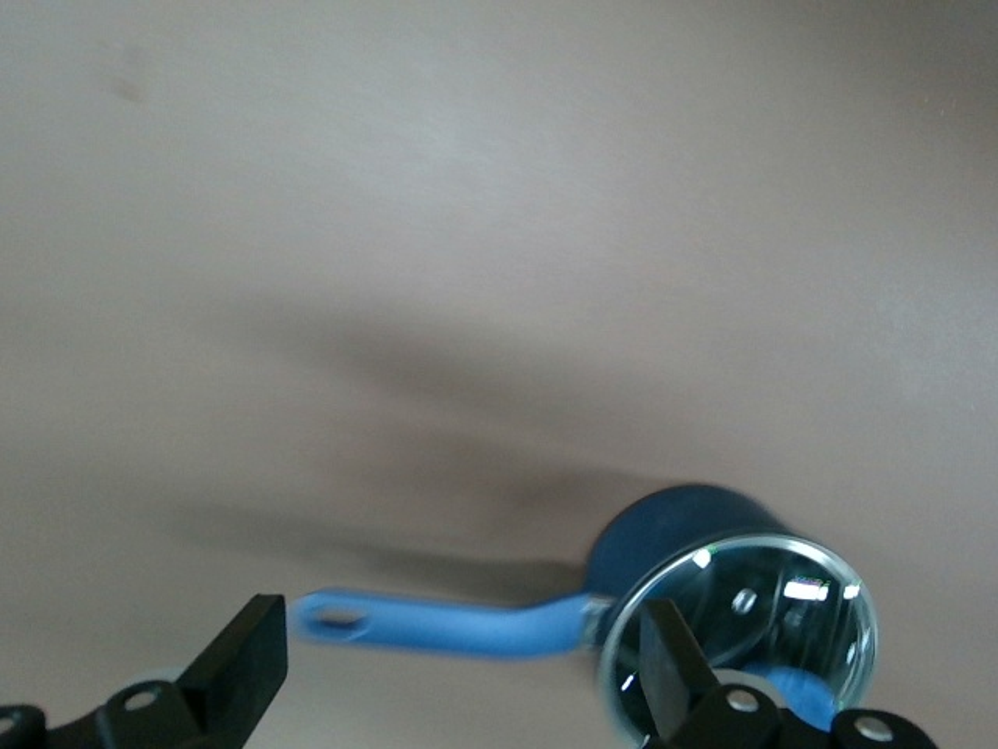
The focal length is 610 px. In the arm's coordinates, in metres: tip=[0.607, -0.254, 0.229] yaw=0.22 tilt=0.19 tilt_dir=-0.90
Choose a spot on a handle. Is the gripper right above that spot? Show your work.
Handle: pixel (337, 617)
Where the gripper would land: (457, 384)
Gap right in the picture ~ -0.069 m
Gap up in the picture ~ -0.103 m
Picture right, in the arm's axes = (cos(yaw), sin(yaw)) = (cos(0.22), sin(0.22)) = (0.976, 0.218)
Picture up, in the arm's axes = (-sin(yaw), cos(yaw)) = (-0.218, 0.976)
Move = gap right * picture right + gap up * picture up = -0.069 * (0.976, 0.218) + (-0.103) * (-0.218, 0.976) = (-0.045, -0.116) m
Goal = tip + move = (0.607, -0.254) + (-0.045, -0.116) = (0.562, -0.370) m
Length of the move = sqrt((-0.045)**2 + (-0.116)**2) = 0.124 m
Lined up (within 0.02 m)? 0.124 >= 0.02, so no
